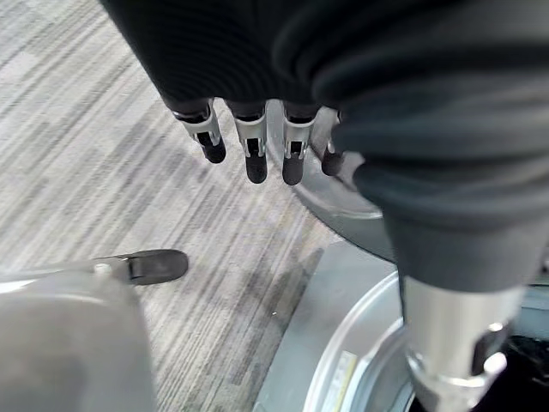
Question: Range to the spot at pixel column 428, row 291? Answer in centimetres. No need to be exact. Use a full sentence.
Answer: Relative to the camera, the spot at pixel column 428, row 291 sits at a depth of 7 centimeters.

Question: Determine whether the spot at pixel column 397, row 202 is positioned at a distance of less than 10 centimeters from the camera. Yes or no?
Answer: Yes

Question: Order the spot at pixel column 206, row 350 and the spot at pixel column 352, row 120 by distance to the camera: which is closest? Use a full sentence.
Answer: Measured from the camera, the closer of the spot at pixel column 206, row 350 and the spot at pixel column 352, row 120 is the spot at pixel column 352, row 120.

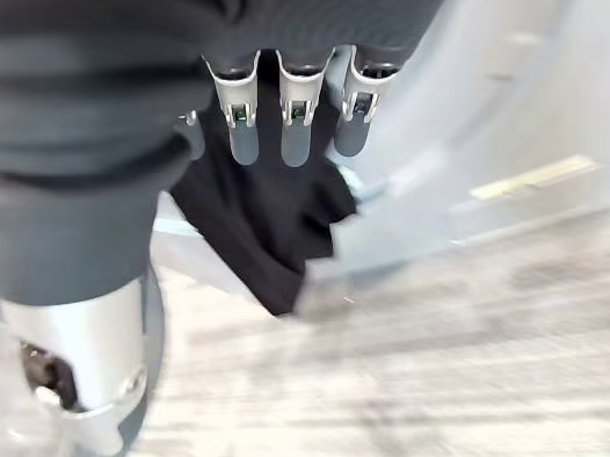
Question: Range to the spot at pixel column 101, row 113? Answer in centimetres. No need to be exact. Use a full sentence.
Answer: Relative to the camera, the spot at pixel column 101, row 113 sits at a depth of 6 centimeters.

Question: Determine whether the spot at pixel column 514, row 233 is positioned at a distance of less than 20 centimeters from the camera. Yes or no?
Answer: No

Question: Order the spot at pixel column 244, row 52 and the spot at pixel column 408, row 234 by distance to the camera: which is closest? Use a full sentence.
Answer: Measured from the camera, the closer of the spot at pixel column 244, row 52 and the spot at pixel column 408, row 234 is the spot at pixel column 244, row 52.

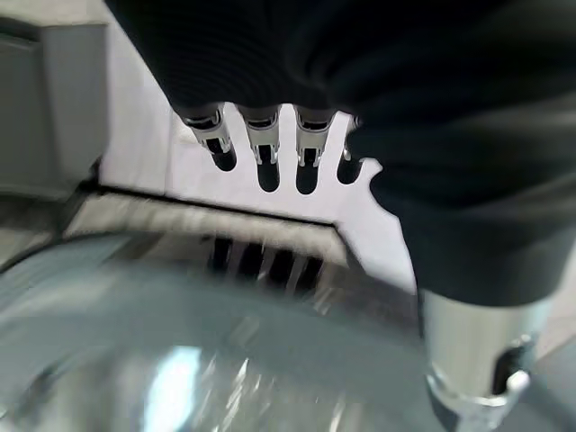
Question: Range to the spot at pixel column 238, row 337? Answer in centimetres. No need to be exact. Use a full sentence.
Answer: Relative to the camera, the spot at pixel column 238, row 337 sits at a depth of 20 centimeters.

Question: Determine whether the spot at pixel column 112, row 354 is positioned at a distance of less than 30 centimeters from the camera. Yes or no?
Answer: Yes

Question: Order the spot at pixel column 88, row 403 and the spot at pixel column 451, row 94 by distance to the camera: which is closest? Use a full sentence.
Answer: Measured from the camera, the closer of the spot at pixel column 88, row 403 and the spot at pixel column 451, row 94 is the spot at pixel column 451, row 94.

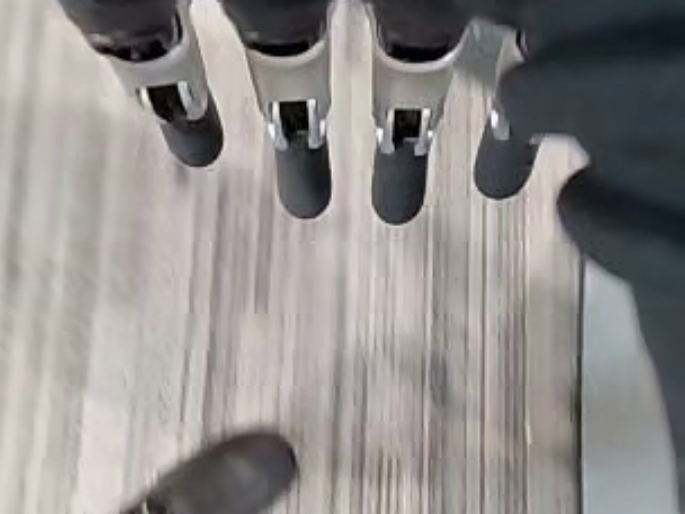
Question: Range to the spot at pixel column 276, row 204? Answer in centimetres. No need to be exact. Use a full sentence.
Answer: Relative to the camera, the spot at pixel column 276, row 204 sits at a depth of 57 centimeters.

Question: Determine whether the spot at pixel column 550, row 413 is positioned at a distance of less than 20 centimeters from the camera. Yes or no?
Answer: No

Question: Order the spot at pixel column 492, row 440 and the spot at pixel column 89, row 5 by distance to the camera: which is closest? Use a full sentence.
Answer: Measured from the camera, the closer of the spot at pixel column 492, row 440 and the spot at pixel column 89, row 5 is the spot at pixel column 89, row 5.

